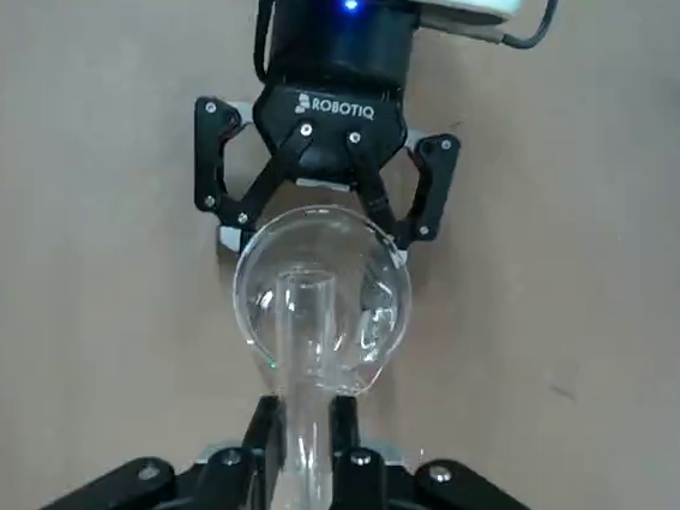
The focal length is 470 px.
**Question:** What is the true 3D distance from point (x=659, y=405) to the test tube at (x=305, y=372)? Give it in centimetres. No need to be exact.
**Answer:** 31 cm

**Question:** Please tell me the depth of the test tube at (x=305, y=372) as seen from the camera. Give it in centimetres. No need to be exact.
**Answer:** 14 cm

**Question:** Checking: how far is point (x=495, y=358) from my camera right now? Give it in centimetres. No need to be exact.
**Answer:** 31 cm

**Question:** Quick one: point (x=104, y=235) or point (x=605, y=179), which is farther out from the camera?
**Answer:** Point (x=605, y=179)

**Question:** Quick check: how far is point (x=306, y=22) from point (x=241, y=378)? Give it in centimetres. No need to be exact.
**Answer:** 20 cm

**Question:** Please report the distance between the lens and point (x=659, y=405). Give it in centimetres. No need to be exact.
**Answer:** 32 cm

